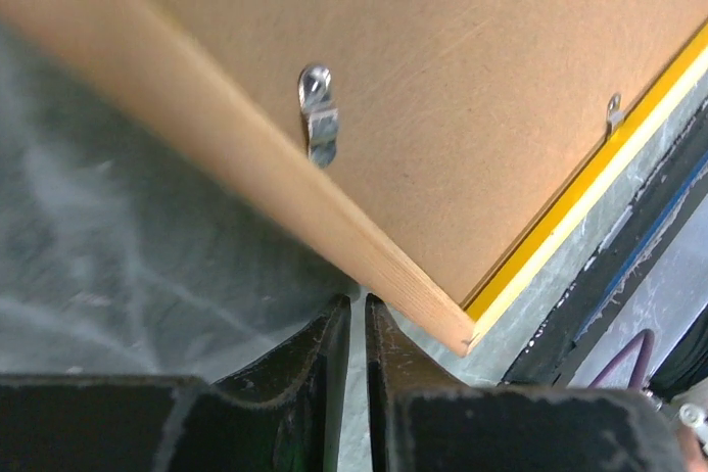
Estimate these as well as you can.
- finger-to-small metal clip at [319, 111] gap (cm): 6.6
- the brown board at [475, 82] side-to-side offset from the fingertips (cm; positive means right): +3.6
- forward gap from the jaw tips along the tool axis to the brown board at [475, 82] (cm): 4.2
